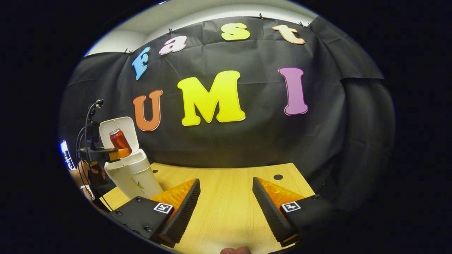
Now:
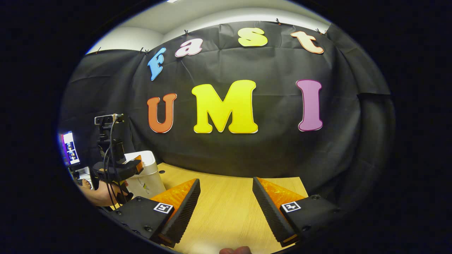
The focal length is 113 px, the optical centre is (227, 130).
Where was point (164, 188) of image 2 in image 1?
[159, 187]
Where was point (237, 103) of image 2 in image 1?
[222, 93]
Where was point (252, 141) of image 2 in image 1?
[241, 129]
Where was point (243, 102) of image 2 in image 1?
[229, 91]
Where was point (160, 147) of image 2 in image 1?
[149, 146]
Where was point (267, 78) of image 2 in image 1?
[250, 67]
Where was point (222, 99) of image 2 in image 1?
[208, 90]
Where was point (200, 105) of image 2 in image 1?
[187, 98]
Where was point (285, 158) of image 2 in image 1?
[275, 143]
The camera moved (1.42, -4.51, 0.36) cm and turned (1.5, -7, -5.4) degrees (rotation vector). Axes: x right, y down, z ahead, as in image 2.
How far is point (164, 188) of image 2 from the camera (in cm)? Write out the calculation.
Same point in image 1: (159, 187)
Lens distortion: too large to triangulate
Depth: about 39.0 cm
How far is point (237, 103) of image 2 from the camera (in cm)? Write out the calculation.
Same point in image 1: (222, 93)
Lens distortion: too large to triangulate
Depth: about 55.1 cm
